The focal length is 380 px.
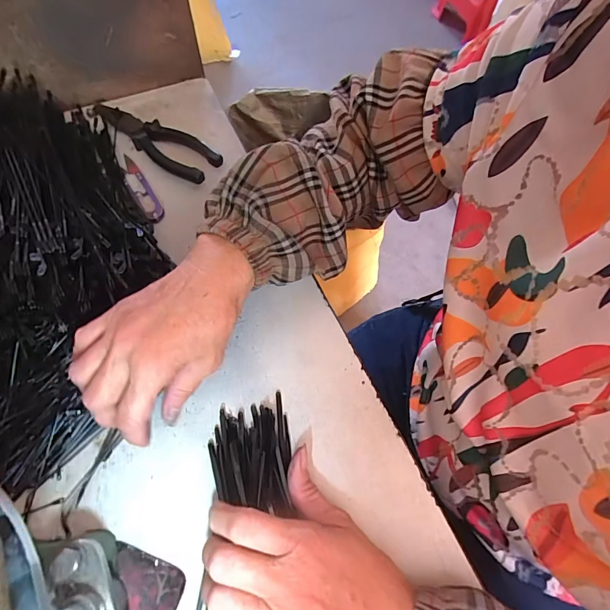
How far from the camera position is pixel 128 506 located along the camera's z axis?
0.27 meters

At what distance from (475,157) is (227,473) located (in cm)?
27.6

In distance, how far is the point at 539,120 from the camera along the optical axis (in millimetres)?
200

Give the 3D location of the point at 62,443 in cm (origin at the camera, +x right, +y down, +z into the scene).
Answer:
(-18.6, 10.6, 28.7)

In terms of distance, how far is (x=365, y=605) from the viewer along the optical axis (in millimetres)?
218

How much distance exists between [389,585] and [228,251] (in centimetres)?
23.7

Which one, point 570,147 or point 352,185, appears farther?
point 352,185

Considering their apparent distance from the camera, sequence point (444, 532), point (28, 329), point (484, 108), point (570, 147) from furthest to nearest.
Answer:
point (28, 329), point (444, 532), point (484, 108), point (570, 147)

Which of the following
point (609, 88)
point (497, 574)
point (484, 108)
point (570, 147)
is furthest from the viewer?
point (497, 574)

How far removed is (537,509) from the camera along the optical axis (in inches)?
10.46

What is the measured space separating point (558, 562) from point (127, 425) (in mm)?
313

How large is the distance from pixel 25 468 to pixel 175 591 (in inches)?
5.50

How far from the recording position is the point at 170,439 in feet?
0.97

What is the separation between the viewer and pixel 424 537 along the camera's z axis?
0.27 meters

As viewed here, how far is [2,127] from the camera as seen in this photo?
34.5 centimetres

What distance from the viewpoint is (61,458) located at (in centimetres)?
28.5

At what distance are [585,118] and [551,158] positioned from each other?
2.4 cm

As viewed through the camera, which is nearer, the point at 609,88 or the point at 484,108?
the point at 609,88

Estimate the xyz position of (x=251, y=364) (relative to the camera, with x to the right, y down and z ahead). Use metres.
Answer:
(-0.046, 0.051, 0.321)

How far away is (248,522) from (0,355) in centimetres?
23.3

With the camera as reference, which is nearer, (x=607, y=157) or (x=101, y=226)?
(x=607, y=157)

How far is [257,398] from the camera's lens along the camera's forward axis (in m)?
0.31

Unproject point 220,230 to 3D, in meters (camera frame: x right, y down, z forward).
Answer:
(-0.061, -0.054, 0.269)
